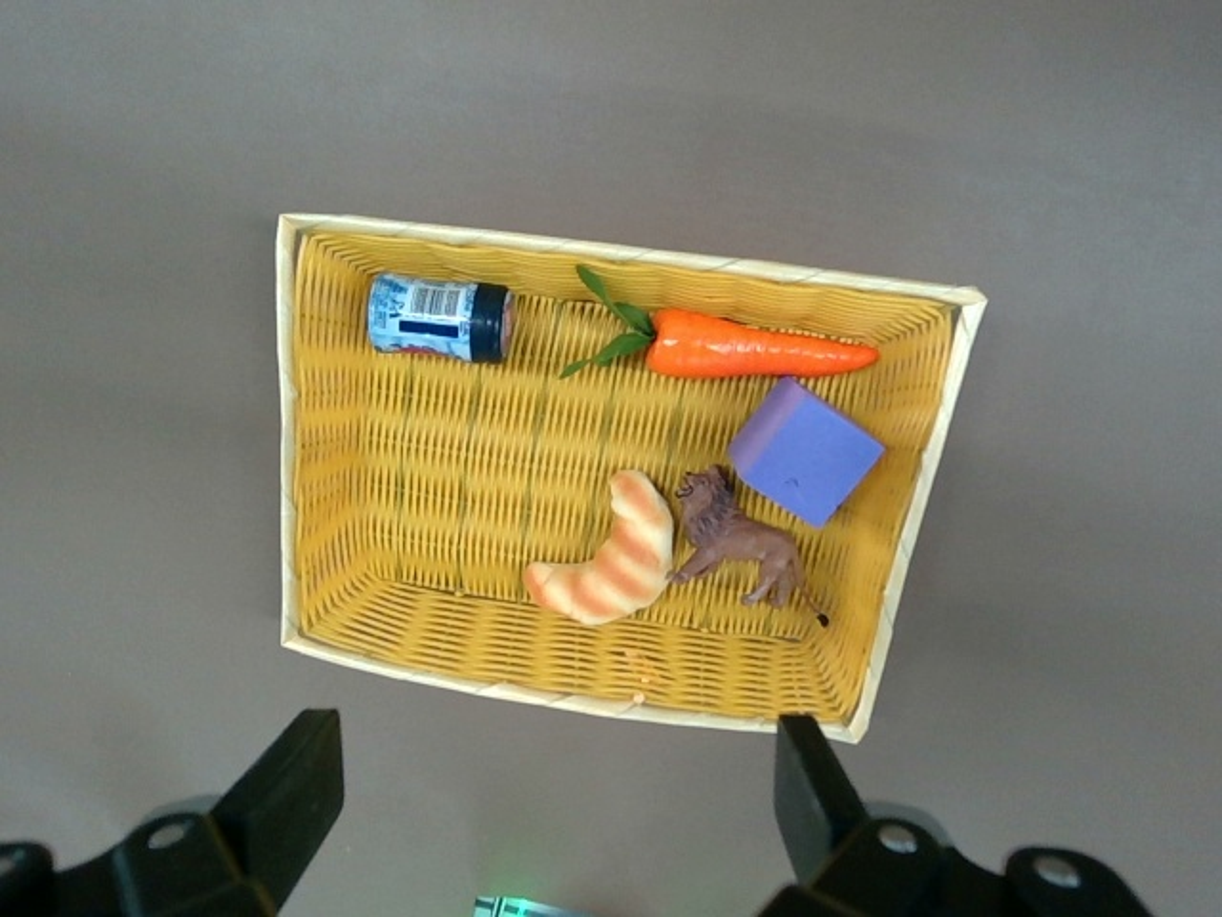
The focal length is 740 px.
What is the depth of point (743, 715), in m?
0.48
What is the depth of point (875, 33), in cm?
42.1
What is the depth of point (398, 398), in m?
0.49
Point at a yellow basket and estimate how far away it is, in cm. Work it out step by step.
Location: (296, 459)
Opposite edges: (284, 443), (923, 517)
Span in pixels = √((923 − 284)² + (517 − 443)²) = 643 px
Physical span ≈ 37.9 cm
Distance from the camera = focal length × physical span / span in pixels = 740 × 37.9 / 643 = 43.6 cm
